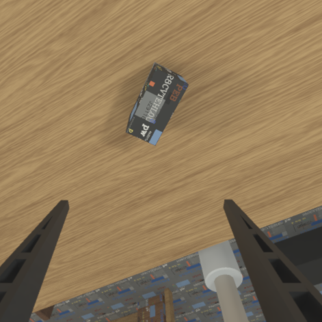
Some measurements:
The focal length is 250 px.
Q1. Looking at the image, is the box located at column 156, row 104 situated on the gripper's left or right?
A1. Pretty sure it's right.

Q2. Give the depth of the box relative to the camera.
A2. Close to 34.3 cm.

